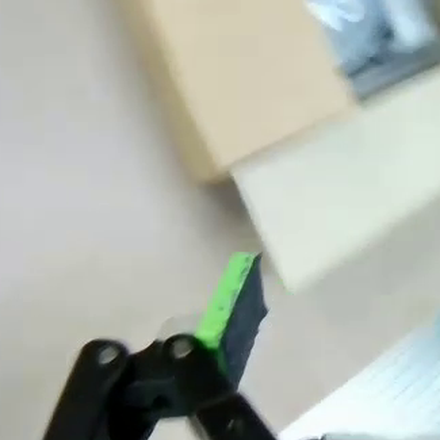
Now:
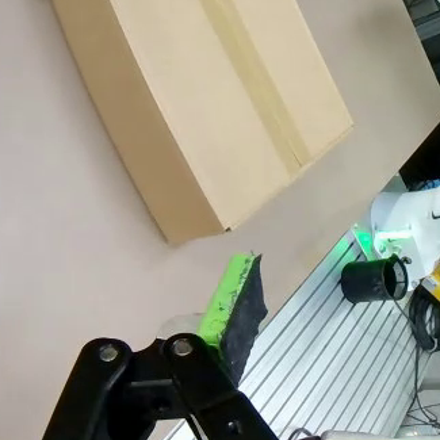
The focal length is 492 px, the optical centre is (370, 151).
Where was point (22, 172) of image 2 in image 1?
[134, 219]
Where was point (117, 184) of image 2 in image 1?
[230, 235]
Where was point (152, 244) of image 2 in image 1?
hidden
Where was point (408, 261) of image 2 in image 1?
out of view
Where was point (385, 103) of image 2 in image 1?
out of view
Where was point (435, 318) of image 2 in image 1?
out of view
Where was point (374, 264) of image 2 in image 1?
out of view
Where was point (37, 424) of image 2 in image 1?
out of view
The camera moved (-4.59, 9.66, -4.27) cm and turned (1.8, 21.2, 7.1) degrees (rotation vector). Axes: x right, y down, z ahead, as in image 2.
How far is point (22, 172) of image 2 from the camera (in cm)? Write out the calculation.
In image 1: (134, 219)
Lens distortion: too large to triangulate
Estimated depth ≈ 37.0 cm
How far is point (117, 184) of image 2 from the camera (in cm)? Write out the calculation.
In image 1: (230, 235)
Lens distortion: too large to triangulate
Estimated depth ≈ 45.0 cm
